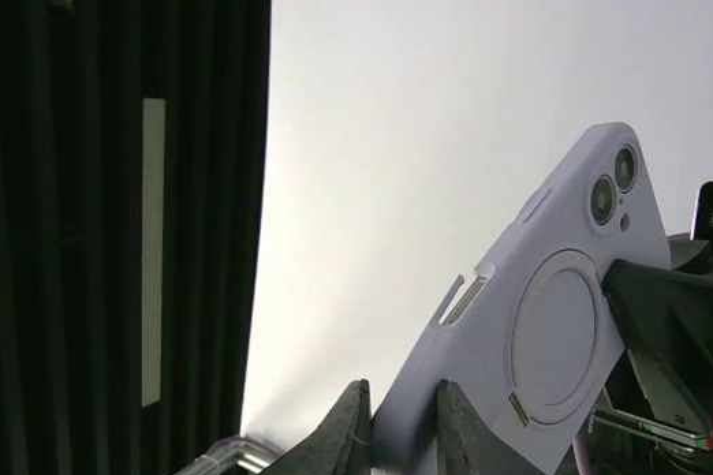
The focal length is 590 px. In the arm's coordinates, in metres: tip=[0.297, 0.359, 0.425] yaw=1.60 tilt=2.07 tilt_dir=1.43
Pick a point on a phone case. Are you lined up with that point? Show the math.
Phone case: pixel (525, 343)
Where the gripper would land if lowered straight down: (405, 395)
Error right in the picture ≈ 0.046 m
Error up in the picture ≈ 0.013 m
Picture right, in the arm's axes = (cos(yaw), sin(yaw)) = (cos(1.60), sin(1.60)) = (-0.029, 1.000)
Picture up, in the arm's axes = (-sin(yaw), cos(yaw)) = (-1.000, -0.029)
Move = error right * picture right + error up * picture up = 0.046 * (-0.029, 1.000) + 0.013 * (-1.000, -0.029) = (-0.014, 0.046) m
New position = tip + move = (0.297, 0.359) + (-0.014, 0.046) = (0.283, 0.405) m
Distance to move = sqrt((-0.014)^2 + 0.046^2) = 0.048 m
Lined up (within 0.02 m)? 0.048 >= 0.02, so no
